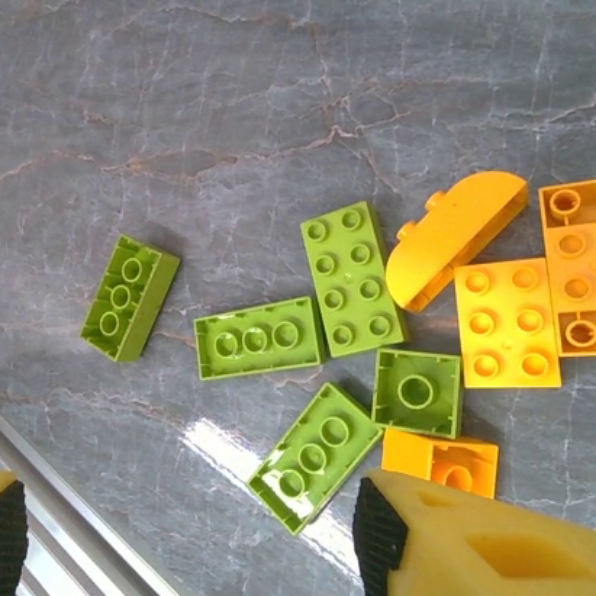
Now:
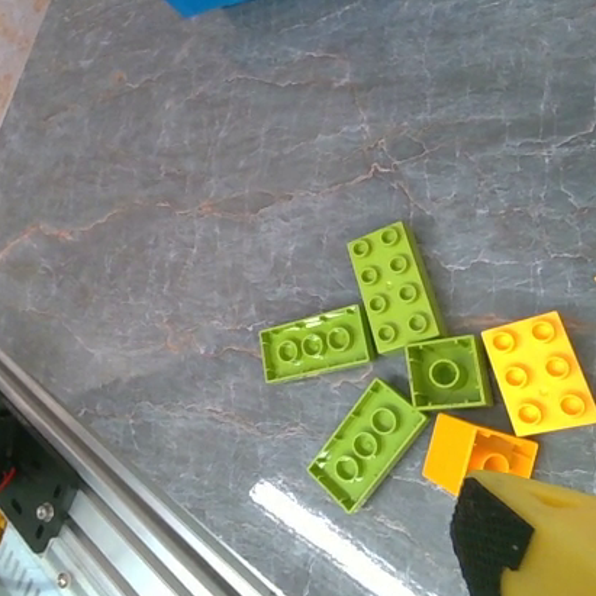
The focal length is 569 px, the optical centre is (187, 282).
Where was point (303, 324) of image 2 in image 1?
[245, 313]
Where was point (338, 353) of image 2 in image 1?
[285, 350]
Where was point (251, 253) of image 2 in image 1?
[187, 223]
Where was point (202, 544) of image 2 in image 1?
[124, 551]
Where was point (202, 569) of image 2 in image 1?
[124, 578]
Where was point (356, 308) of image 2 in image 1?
[307, 300]
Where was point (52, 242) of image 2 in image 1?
out of view
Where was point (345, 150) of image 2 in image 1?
[302, 106]
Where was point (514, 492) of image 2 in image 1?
on the gripper
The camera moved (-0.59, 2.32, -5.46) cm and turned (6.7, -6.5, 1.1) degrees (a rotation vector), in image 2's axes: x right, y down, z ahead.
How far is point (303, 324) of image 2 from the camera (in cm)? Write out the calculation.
Same point in image 1: (245, 313)
Lens distortion: small
With the camera's turn undone = (245, 313) rotated by (-6.7, 6.5, -1.1) degrees = (314, 380)
Shift in y = 380 - 324 = 56 px
Pixels from centre = 380 - 282 = 98 px
Depth = (focal length × move down - pixels from centre × move ahead) / shift = (569 × 2.32 - 98 × (-5.46)) / 56 = (1320.08 - (-535.08)) / 56 = 1855.16 / 56 = 33.1 cm
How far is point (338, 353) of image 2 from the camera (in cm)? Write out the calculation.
Same point in image 1: (285, 350)
Lens distortion: small
With the camera's turn undone = (285, 350) rotated by (-6.7, 6.5, -1.1) degrees = (358, 419)
Shift in y = 419 - 353 = 66 px
Pixels from centre = 419 - 282 = 137 px
Depth = (focal length × move down - pixels from centre × move ahead) / shift = (569 × 2.32 - 137 × (-5.46)) / 66 = (1320.08 - (-748.02)) / 66 = 2068.1 / 66 = 31.3 cm
